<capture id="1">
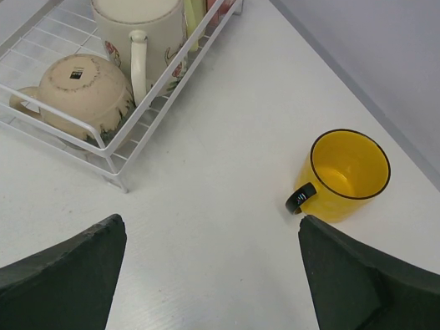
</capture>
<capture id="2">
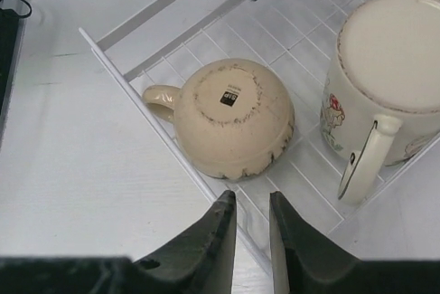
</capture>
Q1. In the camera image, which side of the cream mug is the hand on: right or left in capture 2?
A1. left

